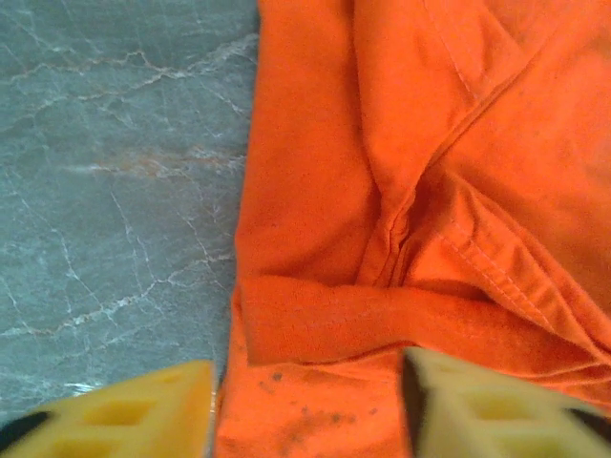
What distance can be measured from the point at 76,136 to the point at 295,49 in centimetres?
7.9

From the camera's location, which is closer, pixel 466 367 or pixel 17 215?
pixel 466 367

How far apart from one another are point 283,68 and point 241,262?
0.226 ft

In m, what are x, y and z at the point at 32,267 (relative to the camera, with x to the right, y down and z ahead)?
(-0.092, 0.013, 0.128)

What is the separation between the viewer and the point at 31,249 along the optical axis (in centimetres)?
12.7

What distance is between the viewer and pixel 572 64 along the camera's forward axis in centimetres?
13.4

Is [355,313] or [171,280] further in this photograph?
[171,280]

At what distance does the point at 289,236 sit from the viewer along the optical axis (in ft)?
0.45

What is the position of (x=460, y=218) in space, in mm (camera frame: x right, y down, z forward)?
(51, -3, 119)

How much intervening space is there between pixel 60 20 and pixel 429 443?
155 mm

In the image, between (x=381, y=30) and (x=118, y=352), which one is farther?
(x=118, y=352)

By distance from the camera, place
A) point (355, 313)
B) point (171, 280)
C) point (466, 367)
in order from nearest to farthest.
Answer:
point (466, 367)
point (355, 313)
point (171, 280)

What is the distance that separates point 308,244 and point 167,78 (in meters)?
0.07

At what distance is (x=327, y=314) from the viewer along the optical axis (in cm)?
11.6

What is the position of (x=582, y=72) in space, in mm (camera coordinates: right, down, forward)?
(102, -57, 135)

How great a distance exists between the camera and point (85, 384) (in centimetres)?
13.7

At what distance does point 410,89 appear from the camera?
4.86 inches

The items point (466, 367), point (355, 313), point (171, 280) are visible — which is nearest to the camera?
point (466, 367)

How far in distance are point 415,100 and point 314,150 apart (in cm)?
3.8

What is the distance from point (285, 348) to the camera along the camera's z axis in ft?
0.36

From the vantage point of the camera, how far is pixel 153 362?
141 millimetres

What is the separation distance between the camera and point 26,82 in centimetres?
11.9
